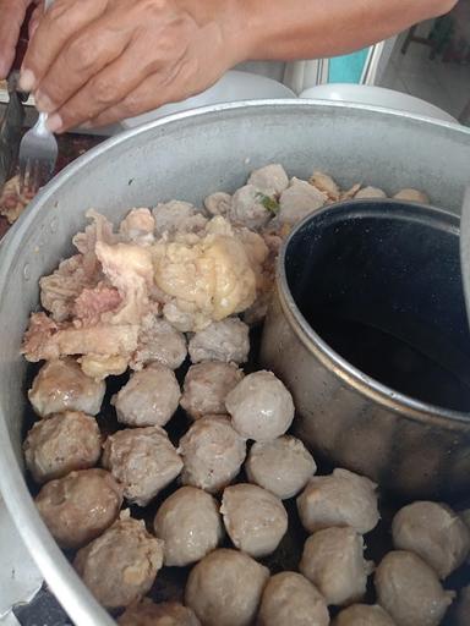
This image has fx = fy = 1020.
Question: Give me the range from the camera to the meatball at (120, 563). Measure in centimetres. Number only.
Answer: 50.3

Question: is the meatball at (120, 563) thinner than 9 cm across
Answer: yes

